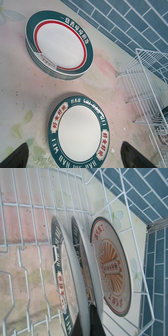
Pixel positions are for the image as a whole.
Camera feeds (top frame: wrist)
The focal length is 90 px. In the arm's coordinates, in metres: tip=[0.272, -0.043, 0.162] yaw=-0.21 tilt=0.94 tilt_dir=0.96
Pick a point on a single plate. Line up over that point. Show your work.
Single plate: pixel (78, 131)
Going straight down, the gripper lands at: (42, 137)
Gap right in the picture ≈ 0.098 m
Gap up in the picture ≈ 0.013 m
Picture right, in the arm's axes = (cos(yaw), sin(yaw)) = (cos(-0.21), sin(-0.21)) = (0.978, -0.208)
Picture up, in the arm's axes = (-sin(yaw), cos(yaw)) = (0.208, 0.978)
Move = gap right × picture right + gap up × picture up = 0.098 × (0.978, -0.208) + 0.013 × (0.208, 0.978) = (0.099, -0.008) m
New position = tip + move = (0.272, -0.043) + (0.099, -0.008) = (0.371, -0.051) m
Length of the move = √(0.099² + (-0.008)²) = 0.099 m
Lined up before the move (within 0.02 m)? 0.099 ≥ 0.02, so no
